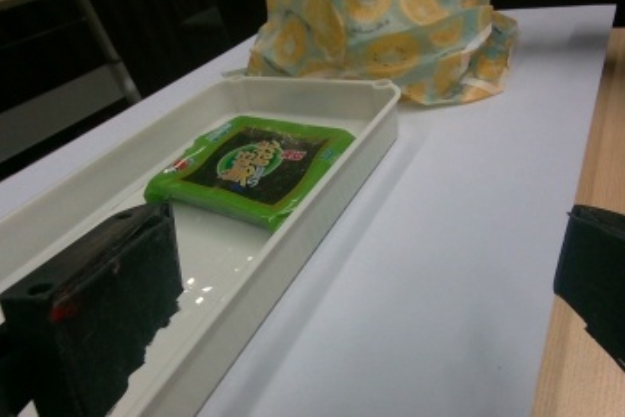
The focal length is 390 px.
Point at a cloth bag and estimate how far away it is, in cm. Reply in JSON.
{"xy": [426, 38], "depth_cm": 32.9}
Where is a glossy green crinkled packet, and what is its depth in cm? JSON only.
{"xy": [246, 173], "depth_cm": 27.8}
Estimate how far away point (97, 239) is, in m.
0.072
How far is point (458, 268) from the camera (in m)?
0.211
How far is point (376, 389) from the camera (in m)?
0.169
